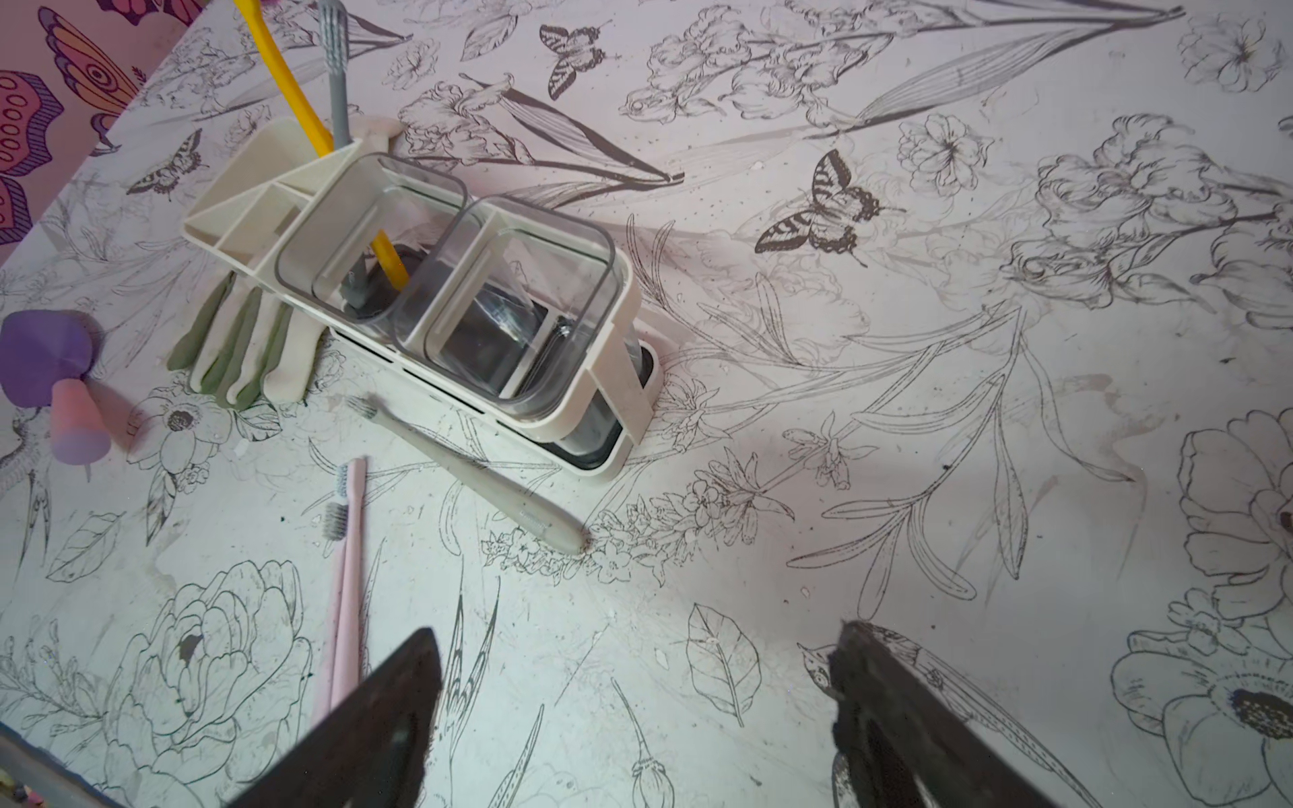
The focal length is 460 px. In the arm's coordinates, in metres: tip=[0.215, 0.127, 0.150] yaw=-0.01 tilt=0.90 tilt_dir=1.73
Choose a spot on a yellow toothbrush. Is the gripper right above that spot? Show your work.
Yellow toothbrush: at (279, 77)
Where the gripper would land: (697, 632)
Error right in the picture ≈ -0.162 m
Error up in the picture ≈ 0.209 m
Picture right, in the arm's axes = (cos(yaw), sin(yaw)) = (cos(-0.01), sin(-0.01)) = (1.000, -0.010)
Picture up, in the arm's axes = (-sin(yaw), cos(yaw)) = (0.010, 1.000)
Move = error right × picture right + error up × picture up = -0.162 × (1.000, -0.010) + 0.209 × (0.010, 1.000) = (-0.160, 0.211) m
Goal = tip + move = (0.215, 0.127) + (-0.160, 0.211) = (0.055, 0.338) m
Length of the move = √((-0.160)² + 0.211²) = 0.265 m
Lined up (within 0.02 m)? 0.265 ≥ 0.02, so no
